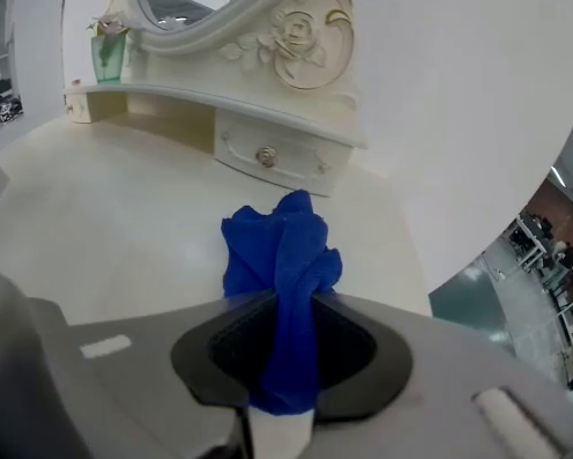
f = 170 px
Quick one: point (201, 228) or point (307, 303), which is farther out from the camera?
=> point (201, 228)
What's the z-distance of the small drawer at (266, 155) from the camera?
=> 7.2 inches
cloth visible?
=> yes
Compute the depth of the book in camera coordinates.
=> book not found
